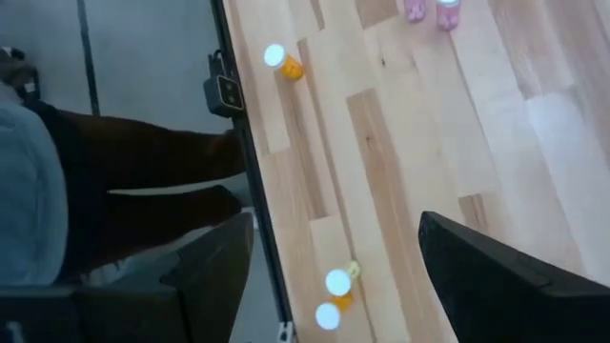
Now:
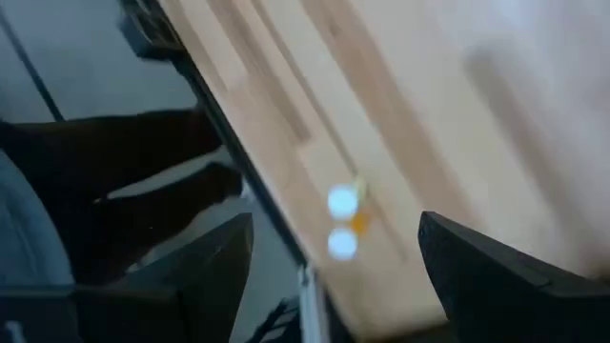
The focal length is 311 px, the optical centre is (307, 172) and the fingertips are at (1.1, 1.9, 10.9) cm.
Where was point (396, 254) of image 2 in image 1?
[369, 337]
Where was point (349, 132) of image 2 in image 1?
[357, 222]
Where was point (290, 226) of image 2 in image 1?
[285, 282]
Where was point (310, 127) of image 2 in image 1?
[327, 206]
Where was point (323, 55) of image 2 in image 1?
[354, 153]
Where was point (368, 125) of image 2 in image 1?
[374, 218]
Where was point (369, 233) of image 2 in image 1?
[351, 313]
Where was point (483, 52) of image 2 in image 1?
[476, 196]
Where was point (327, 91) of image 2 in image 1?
[349, 183]
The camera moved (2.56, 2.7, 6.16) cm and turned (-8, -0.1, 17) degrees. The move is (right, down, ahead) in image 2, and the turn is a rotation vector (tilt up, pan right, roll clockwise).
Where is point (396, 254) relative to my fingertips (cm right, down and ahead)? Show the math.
Same point in image 1: (369, 337)
Lens distortion: small
With the camera's turn undone = (369, 337) rotated by (8, 0.1, -17) degrees = (403, 262)
Shift in y = 262 - 254 = 8 px, too small to triangulate
Depth by eye ≈ 31.8 cm
Right of the camera = (x - centre x) × depth / focal length = (396 - 307) × 31.8 / 311 = 9.1 cm
Down from the camera = (y - centre y) × depth / focal length = (254 - 172) × 31.8 / 311 = 8.4 cm
Offset = (right, down, depth) - fingertips = (9.1, 8.4, 31.8) - (1.1, 1.9, 10.9) = (8.0, 6.5, 20.9) cm
Between the fingers? no
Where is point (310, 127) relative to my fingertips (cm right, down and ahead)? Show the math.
Same point in image 1: (327, 206)
Lens distortion: small
With the camera's turn undone = (327, 206) rotated by (8, 0.1, -17) degrees = (330, 156)
Shift in y = 156 - 127 = 29 px
Pixels from centre = 156 - 172 = -16 px
Depth = (focal length × move down - pixels from centre × move ahead) / shift = (311 × 2.7 - (-16) × 6.16) / 29 = (839.7 - (-98.56)) / 29 = 938.26 / 29 = 32.4 cm
Right of the camera = (x - centre x) × depth / focal length = (310 - 307) × 32.4 / 311 = 0.3 cm
Down from the camera = (y - centre y) × depth / focal length = (127 - 172) × 32.4 / 311 = -4.7 cm
Offset = (right, down, depth) - fingertips = (0.3, -4.7, 32.4) - (1.1, 1.9, 10.9) = (-0.8, -6.6, 21.5) cm
Between the fingers? no
